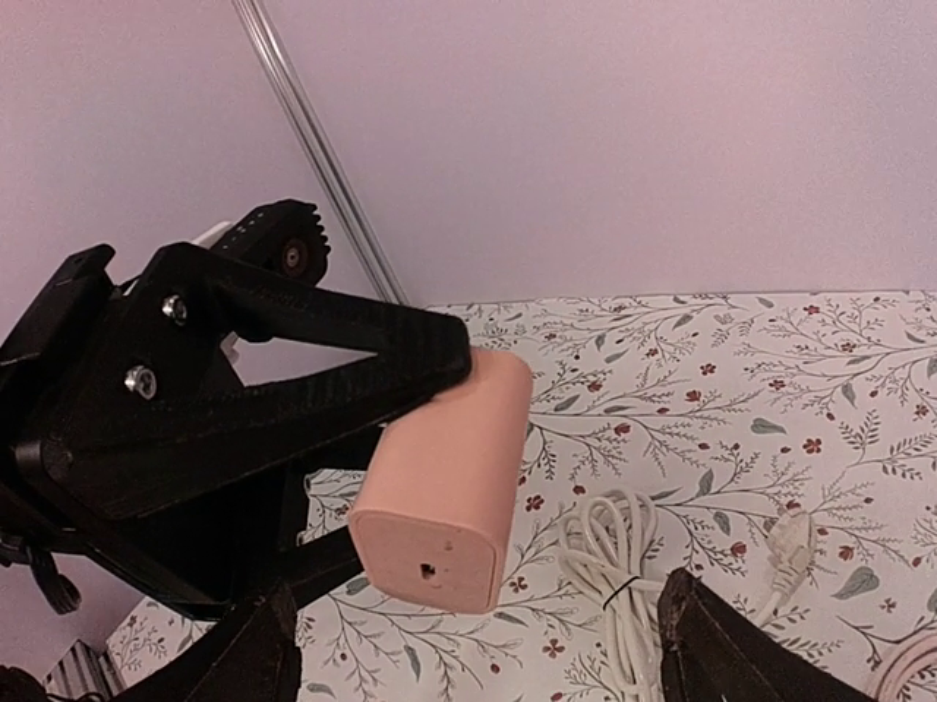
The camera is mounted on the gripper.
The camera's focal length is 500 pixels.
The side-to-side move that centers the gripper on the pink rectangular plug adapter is 0.8cm left.
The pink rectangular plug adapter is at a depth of 7.6cm.
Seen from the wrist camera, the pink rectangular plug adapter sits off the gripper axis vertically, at 3.1cm up.
